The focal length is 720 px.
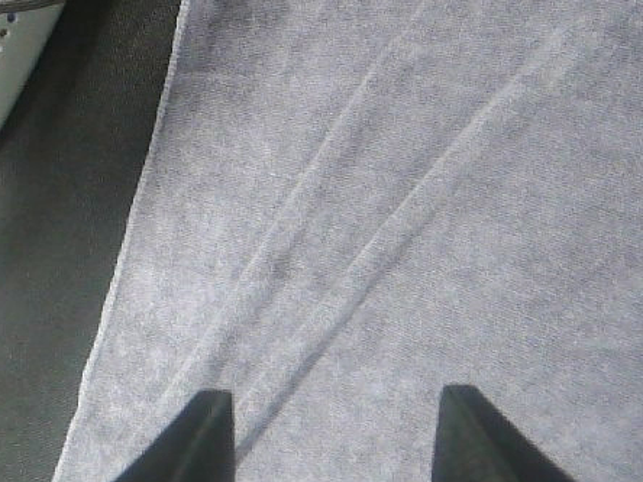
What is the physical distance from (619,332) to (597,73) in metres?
0.113

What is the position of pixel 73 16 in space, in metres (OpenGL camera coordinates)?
(-0.154, 0.140, -0.458)

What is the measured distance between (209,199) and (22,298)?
14.0cm

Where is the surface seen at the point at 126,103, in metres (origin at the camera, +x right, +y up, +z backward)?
(-0.114, 0.081, -0.430)

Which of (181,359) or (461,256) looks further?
(181,359)

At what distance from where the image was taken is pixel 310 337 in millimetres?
358

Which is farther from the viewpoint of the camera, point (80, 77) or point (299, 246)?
point (80, 77)

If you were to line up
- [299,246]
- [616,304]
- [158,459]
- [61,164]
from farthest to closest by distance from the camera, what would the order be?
[61,164]
[299,246]
[616,304]
[158,459]

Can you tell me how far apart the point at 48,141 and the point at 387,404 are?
26.8 cm

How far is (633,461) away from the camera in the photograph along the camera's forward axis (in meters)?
0.291

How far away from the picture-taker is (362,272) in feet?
1.152

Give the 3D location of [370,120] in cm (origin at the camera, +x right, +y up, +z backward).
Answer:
(2.4, 6.0, -36.2)

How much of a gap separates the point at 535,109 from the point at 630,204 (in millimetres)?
60

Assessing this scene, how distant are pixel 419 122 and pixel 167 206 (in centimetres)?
15.0

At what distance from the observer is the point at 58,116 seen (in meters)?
0.451

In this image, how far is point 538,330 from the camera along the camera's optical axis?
0.313m

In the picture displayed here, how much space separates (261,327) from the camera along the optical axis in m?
0.371

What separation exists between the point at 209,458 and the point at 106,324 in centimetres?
33.0

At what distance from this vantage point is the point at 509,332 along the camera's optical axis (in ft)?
1.045

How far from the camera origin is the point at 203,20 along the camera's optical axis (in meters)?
0.415

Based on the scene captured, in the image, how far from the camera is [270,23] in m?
0.396

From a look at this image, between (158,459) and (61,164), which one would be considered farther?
(61,164)

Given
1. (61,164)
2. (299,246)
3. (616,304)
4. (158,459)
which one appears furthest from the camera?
(61,164)
